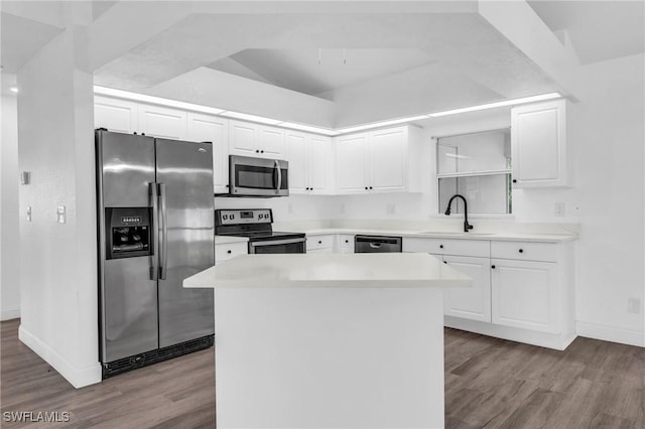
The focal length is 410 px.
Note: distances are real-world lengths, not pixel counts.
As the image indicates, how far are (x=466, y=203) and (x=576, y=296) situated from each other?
1.34m

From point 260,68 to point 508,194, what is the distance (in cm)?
305

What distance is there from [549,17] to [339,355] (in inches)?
121

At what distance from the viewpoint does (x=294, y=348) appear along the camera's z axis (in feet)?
5.96

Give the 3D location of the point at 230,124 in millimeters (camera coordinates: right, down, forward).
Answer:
(-935, -915, 4203)

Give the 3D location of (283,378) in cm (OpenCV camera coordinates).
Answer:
(-17, 72, 182)

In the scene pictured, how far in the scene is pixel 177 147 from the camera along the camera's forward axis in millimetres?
3330

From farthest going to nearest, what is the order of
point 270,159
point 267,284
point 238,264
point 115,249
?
point 270,159
point 115,249
point 238,264
point 267,284

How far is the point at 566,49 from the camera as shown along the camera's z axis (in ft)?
11.0

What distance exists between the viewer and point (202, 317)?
352cm

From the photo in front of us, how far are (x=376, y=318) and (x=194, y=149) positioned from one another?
232cm

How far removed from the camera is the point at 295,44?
237cm

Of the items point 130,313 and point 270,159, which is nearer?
point 130,313

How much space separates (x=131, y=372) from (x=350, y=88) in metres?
3.75

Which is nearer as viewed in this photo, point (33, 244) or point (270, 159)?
point (33, 244)

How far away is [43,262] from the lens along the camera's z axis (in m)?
3.33

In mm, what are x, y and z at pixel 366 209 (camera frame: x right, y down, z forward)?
(575, -60, 5438)

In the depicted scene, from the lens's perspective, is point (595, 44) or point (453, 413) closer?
point (453, 413)

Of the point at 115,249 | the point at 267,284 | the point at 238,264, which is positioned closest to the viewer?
the point at 267,284

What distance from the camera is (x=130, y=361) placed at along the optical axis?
305cm

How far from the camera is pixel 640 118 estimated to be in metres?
3.50

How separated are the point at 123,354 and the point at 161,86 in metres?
2.15

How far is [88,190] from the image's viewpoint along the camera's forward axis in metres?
2.87
